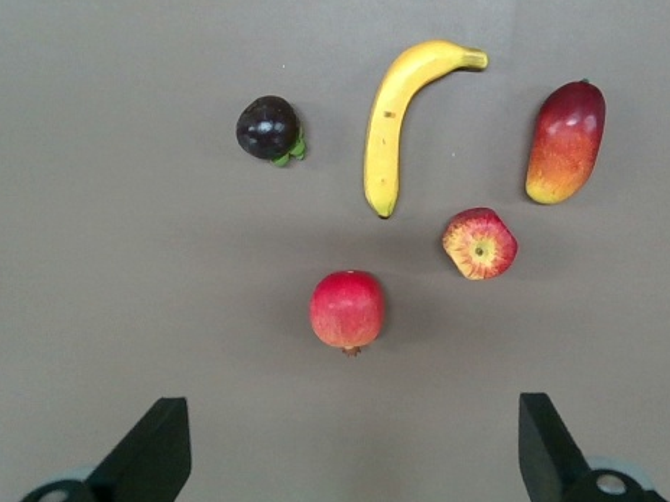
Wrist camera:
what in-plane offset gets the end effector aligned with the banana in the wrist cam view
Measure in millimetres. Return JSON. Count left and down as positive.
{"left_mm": -47, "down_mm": -160}
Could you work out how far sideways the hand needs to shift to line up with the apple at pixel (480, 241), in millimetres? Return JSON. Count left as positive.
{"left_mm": -93}
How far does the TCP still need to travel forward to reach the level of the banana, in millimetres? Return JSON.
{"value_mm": 384}
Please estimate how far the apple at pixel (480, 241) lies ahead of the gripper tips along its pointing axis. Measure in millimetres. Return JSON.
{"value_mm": 372}
